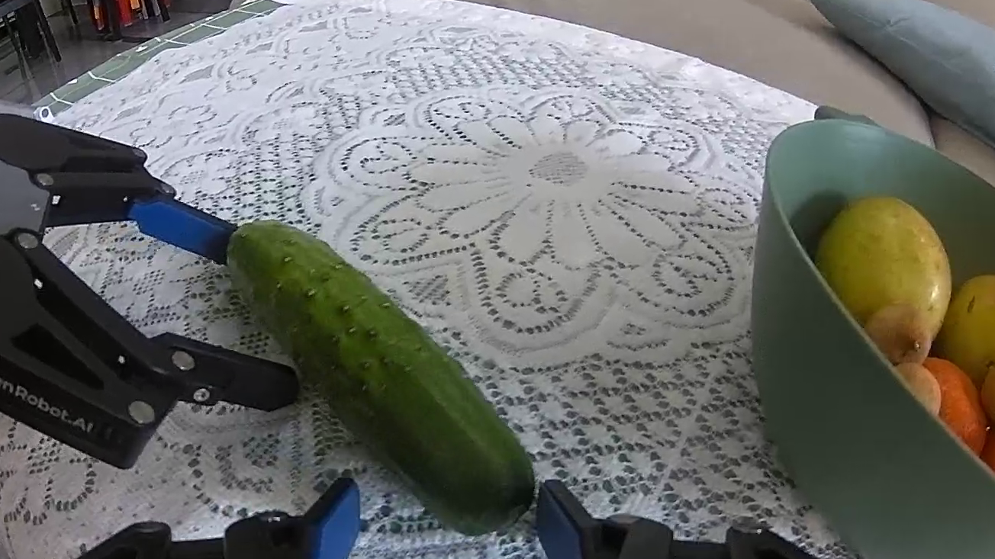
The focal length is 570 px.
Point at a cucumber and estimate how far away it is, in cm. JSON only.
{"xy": [397, 390], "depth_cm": 13.9}
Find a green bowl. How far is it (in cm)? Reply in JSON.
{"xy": [864, 453], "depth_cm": 11.1}
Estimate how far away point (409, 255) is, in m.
0.24
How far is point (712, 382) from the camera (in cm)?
19.8
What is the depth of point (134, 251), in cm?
25.5
